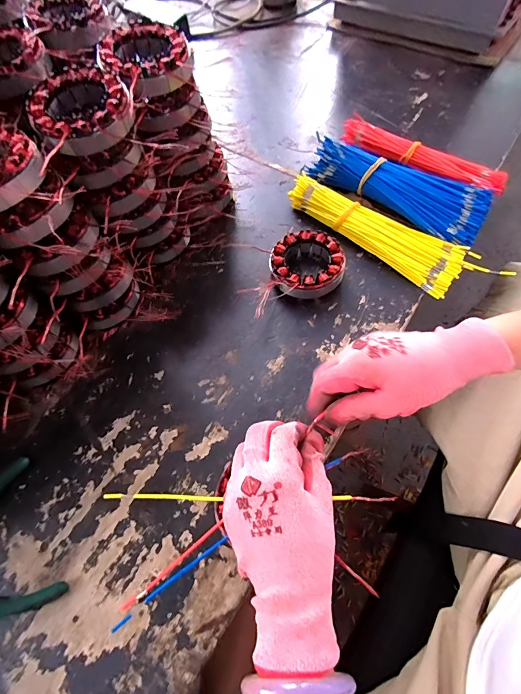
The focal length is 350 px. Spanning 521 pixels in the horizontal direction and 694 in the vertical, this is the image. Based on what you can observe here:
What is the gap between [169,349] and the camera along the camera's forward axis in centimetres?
40.3

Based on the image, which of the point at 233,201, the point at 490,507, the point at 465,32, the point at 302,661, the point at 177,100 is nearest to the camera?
the point at 302,661

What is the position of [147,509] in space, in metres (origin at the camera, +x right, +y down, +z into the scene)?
(-0.103, 0.149, 0.321)

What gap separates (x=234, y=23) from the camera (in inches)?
30.28

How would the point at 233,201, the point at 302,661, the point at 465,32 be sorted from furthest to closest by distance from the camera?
the point at 465,32
the point at 233,201
the point at 302,661

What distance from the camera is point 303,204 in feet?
1.552

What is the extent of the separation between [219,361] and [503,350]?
0.866ft

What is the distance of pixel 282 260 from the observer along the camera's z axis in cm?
41.7

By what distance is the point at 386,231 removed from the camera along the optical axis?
438mm

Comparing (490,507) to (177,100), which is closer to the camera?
(177,100)

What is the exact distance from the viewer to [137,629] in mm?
277

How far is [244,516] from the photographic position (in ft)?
0.803

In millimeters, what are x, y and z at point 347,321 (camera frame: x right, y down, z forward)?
(100, -29, 403)

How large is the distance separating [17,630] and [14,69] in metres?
0.512

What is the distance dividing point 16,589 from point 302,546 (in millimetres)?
254

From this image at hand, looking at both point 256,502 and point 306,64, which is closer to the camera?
point 256,502

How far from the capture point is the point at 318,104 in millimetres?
610

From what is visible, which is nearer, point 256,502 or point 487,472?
point 256,502

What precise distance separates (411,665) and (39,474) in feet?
1.443

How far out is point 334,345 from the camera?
1.278 feet

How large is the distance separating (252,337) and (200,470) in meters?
0.154

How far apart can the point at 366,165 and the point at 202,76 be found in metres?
0.435

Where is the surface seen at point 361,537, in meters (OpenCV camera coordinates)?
(0.229, 0.430, 0.794)
